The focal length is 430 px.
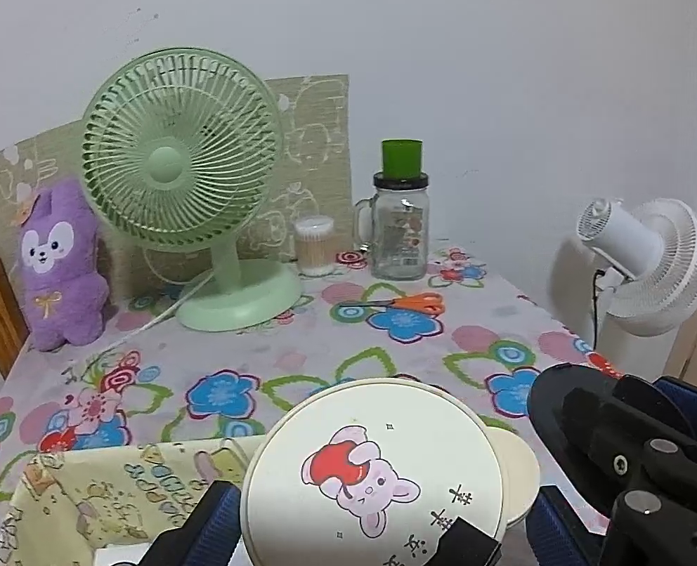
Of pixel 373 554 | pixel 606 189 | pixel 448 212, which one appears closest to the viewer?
pixel 373 554

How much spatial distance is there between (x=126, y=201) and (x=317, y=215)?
29.5 cm

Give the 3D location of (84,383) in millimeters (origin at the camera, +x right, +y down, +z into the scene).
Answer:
(-306, 98, 421)

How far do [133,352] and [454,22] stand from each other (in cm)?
66.0

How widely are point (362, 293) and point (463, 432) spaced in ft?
1.48

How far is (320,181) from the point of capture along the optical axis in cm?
64.6

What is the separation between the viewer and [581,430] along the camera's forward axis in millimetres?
109

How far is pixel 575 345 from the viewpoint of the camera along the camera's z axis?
1.412 ft

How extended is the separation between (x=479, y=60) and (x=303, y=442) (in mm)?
697

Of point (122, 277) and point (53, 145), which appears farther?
point (122, 277)

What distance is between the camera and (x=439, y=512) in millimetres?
93

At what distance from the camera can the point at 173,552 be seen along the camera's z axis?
0.07 meters

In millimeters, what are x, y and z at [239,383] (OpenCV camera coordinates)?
(-108, 94, 404)

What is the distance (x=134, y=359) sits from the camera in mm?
456

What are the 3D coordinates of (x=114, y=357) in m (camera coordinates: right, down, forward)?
(-0.285, 0.077, 0.463)

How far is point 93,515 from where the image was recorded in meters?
0.21

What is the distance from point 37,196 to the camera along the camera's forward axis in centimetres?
48.1

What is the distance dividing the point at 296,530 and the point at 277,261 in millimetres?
536

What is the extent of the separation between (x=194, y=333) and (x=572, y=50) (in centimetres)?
79.5

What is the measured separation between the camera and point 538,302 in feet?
2.90

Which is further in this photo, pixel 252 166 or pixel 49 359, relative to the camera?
pixel 49 359

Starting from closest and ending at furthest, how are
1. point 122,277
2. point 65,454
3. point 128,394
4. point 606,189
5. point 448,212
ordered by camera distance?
point 65,454 → point 128,394 → point 122,277 → point 448,212 → point 606,189

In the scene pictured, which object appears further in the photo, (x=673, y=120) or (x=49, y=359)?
(x=673, y=120)
